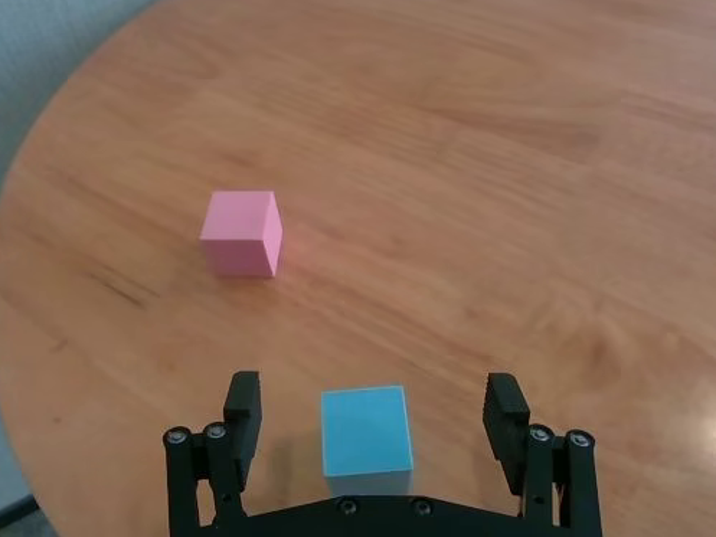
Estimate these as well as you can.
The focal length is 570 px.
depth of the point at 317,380 about 24.4 cm
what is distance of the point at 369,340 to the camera about 25.4 cm
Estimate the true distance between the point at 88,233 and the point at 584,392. about 25.6 cm
